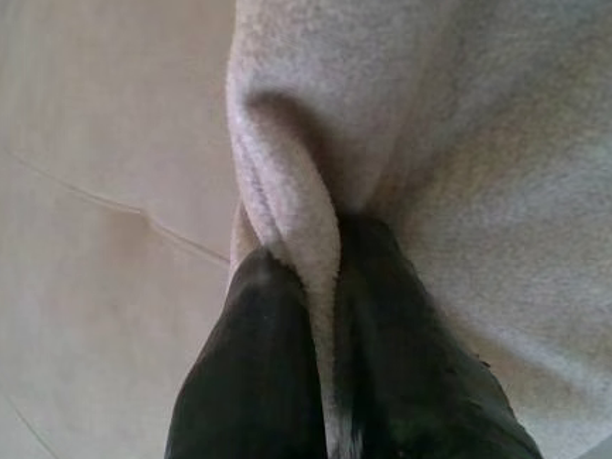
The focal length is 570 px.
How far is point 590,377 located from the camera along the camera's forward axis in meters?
0.109

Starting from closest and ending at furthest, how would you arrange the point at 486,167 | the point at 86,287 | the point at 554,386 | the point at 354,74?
the point at 354,74
the point at 486,167
the point at 554,386
the point at 86,287

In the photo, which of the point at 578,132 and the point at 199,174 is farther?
the point at 199,174

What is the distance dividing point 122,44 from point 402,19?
44.9 centimetres

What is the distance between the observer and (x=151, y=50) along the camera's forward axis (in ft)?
1.426

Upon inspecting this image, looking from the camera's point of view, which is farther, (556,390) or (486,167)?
(556,390)

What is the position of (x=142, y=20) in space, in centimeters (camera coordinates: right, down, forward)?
(-13.3, -16.9, 44.1)

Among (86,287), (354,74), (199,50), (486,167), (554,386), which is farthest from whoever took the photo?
(86,287)

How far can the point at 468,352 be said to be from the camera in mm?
69

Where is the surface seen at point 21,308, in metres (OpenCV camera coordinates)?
(-0.322, 0.091, 0.620)

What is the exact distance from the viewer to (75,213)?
519mm

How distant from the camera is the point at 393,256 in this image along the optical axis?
7.5 cm

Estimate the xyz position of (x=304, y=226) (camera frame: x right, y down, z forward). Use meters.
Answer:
(0.000, 0.000, 0.072)

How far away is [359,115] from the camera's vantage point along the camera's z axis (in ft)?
0.234

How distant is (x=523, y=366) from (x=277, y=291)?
61 millimetres

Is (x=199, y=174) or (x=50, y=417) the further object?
(x=50, y=417)

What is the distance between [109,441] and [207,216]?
246mm

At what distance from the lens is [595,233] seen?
0.097 metres

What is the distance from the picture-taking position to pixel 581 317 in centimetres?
10.5

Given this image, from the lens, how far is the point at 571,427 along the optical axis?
11.3cm

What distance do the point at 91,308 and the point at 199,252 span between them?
16.3cm

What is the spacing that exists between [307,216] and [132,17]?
439 millimetres

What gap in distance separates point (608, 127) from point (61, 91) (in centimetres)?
53.7
